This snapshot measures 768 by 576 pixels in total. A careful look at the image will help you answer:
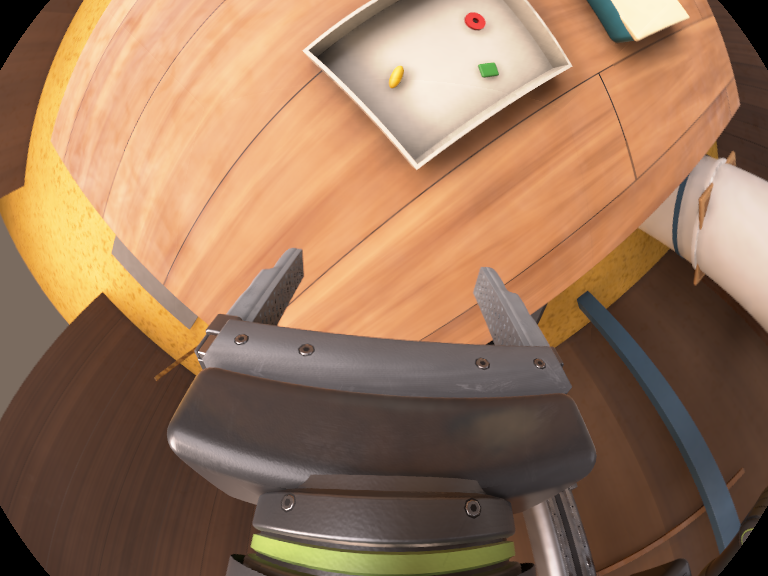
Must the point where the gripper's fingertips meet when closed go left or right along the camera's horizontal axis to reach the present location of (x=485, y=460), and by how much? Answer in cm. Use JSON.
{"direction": "right", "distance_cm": 1.7}

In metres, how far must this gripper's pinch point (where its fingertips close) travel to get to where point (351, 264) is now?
0.10

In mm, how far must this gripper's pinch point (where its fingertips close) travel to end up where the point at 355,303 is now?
129

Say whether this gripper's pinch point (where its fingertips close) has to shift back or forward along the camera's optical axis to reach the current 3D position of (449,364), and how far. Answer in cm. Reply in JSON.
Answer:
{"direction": "back", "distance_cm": 9.3}

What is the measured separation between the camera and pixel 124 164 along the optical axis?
175 millimetres

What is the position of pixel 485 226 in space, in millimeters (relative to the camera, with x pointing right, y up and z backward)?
(99, 60, -242)

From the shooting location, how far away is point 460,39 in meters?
0.14

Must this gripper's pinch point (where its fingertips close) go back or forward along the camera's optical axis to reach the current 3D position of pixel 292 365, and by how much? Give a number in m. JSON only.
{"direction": "back", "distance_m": 0.098}

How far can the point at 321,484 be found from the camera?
0.04m

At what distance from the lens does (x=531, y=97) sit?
0.565 feet

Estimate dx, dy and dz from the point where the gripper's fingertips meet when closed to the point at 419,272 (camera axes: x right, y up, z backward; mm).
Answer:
(31, 5, -104)

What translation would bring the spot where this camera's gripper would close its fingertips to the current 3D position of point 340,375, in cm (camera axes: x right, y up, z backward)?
(-1.6, -3.3, 9.9)

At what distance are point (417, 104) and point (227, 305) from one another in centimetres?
29.2

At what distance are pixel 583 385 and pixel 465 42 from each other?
64.94 inches

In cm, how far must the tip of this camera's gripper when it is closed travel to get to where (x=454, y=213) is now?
11.1

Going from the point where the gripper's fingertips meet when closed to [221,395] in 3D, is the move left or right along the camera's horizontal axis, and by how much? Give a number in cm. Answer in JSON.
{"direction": "left", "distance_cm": 4.4}

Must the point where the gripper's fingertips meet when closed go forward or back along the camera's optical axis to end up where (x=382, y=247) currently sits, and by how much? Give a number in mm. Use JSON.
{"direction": "forward", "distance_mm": 88}

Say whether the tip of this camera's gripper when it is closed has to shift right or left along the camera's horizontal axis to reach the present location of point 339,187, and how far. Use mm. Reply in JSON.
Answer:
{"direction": "left", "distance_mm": 43}

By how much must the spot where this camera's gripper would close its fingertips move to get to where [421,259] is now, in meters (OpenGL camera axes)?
(0.032, 0.017, -0.096)

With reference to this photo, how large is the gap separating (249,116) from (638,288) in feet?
6.71
